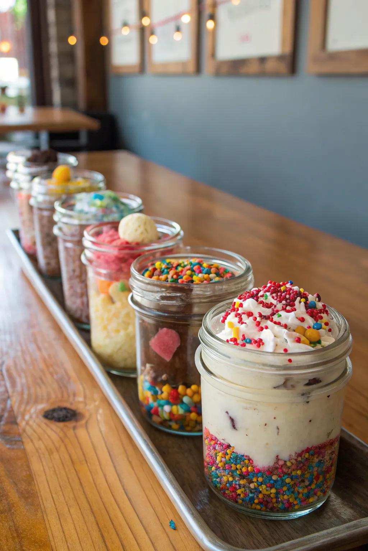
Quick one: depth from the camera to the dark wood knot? 53 cm
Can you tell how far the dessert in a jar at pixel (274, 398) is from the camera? 42 cm
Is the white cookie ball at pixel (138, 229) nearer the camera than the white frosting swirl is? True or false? false
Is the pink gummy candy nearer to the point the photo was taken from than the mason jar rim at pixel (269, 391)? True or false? false
